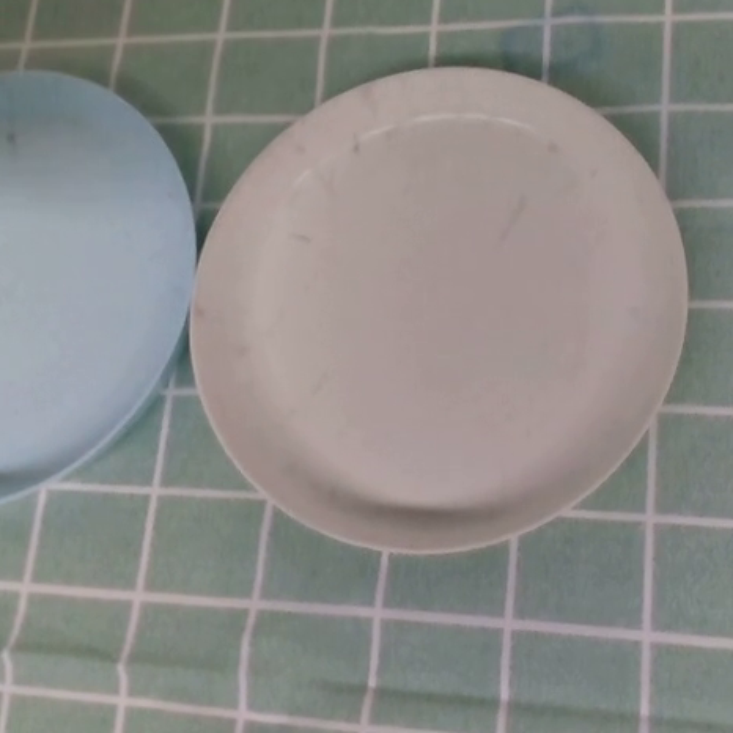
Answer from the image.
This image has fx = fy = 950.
In terms of width, is the white plate at [441, 293] larger than 10 cm? Yep
In the picture, would the white plate at [441, 293] be moved right or left to get to the light blue plate at [87, 206]? left
